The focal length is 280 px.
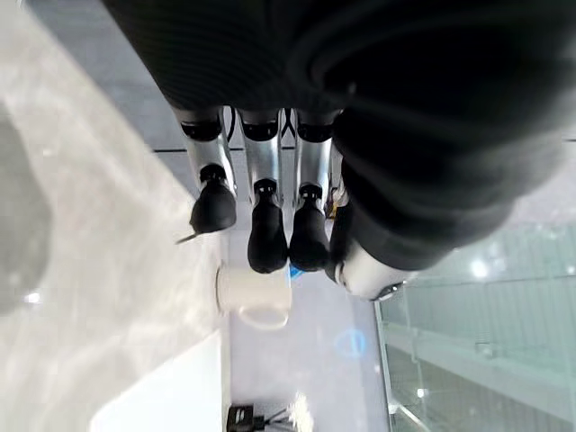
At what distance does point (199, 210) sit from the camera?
0.12 meters

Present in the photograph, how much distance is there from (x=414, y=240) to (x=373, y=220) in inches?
0.47

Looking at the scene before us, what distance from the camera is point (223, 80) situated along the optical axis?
0.07 metres

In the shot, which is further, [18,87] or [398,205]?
[18,87]

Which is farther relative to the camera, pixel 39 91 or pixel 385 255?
pixel 39 91

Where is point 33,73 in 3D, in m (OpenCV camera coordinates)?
(-0.130, -0.082, 0.139)

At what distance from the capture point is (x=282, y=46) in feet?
0.18

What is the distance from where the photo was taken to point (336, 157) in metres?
0.14

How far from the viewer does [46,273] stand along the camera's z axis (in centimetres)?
12.9

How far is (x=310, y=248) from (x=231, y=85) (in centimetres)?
8.0

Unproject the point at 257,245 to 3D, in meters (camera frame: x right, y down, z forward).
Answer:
(-0.018, 0.005, 0.140)

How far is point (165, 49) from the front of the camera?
66 millimetres

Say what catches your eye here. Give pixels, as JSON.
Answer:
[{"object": "cup", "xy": [254, 293]}]

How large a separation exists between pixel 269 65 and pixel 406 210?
0.148 ft

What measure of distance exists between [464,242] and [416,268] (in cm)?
2.7

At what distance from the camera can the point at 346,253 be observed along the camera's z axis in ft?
0.37

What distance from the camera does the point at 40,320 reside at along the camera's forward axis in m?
0.12

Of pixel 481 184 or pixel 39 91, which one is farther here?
pixel 39 91
